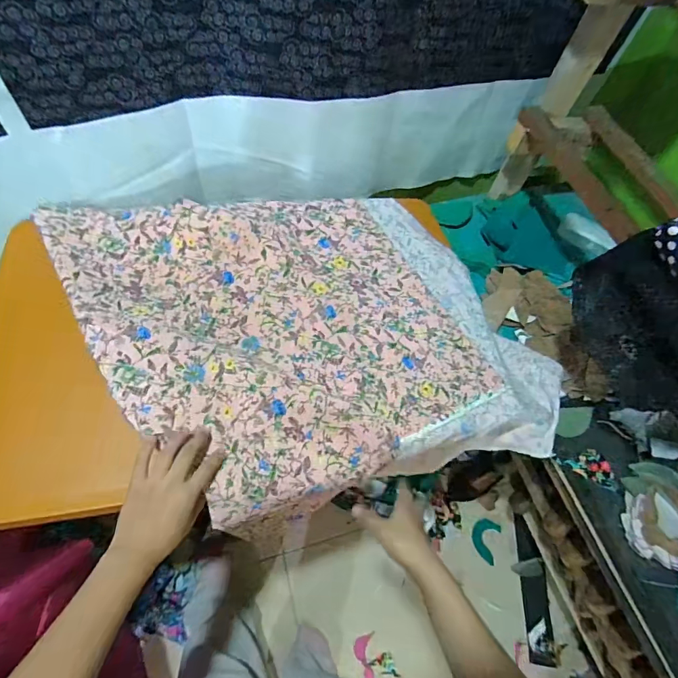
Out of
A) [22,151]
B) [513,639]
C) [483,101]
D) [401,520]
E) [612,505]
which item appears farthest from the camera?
[513,639]

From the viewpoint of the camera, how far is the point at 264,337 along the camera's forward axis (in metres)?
0.629

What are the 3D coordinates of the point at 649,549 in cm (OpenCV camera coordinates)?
(46.7, 31.6, 62.7)

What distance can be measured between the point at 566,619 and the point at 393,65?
4.275ft

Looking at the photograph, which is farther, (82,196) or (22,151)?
(82,196)

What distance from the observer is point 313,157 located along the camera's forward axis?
2.629 feet

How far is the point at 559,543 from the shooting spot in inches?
33.24

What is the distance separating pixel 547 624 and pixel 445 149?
1.206 m

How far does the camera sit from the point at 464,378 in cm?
64.8

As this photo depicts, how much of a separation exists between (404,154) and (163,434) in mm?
682

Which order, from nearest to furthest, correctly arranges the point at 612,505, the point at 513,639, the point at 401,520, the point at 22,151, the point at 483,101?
1. the point at 401,520
2. the point at 22,151
3. the point at 612,505
4. the point at 483,101
5. the point at 513,639

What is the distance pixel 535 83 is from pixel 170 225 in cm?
74.1

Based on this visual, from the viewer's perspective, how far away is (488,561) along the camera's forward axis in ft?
3.825

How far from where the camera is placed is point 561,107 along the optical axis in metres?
0.770

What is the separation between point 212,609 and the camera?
100.7 cm

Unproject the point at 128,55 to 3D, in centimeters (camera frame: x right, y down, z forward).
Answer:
(-28.3, -38.3, 56.2)

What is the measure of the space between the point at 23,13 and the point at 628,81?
3.672 ft

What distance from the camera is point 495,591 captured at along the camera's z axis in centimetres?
113.6

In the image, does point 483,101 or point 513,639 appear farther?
point 513,639

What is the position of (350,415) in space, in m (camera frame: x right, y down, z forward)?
(0.015, 0.101, 0.554)

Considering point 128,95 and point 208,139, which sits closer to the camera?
point 128,95

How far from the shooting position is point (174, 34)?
0.570 metres

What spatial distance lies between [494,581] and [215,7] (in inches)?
54.79
